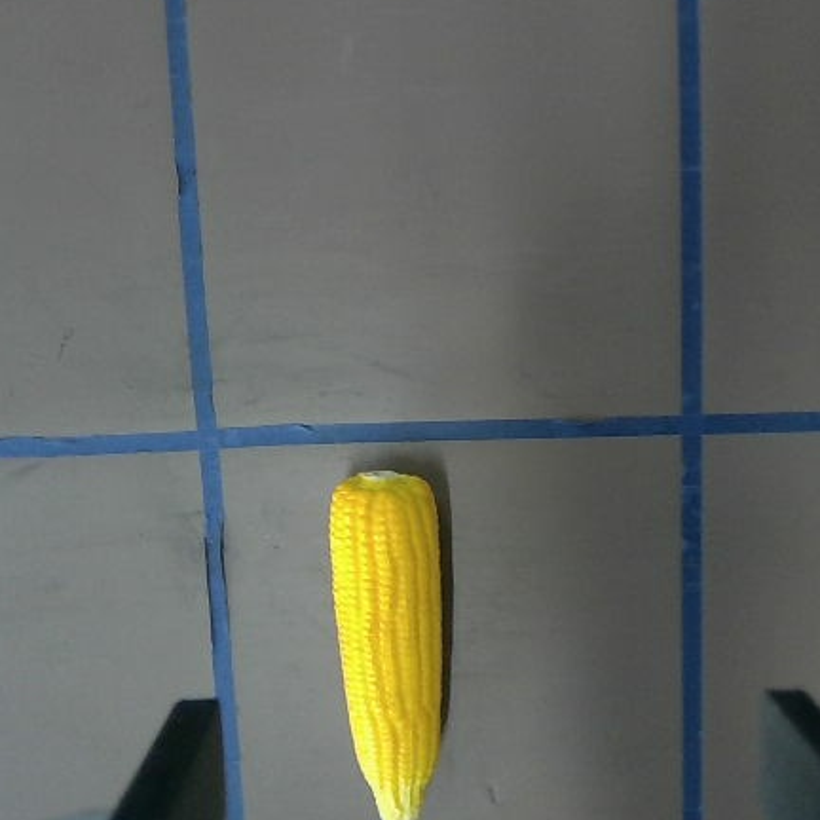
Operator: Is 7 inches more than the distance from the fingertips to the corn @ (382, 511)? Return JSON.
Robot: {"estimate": false}
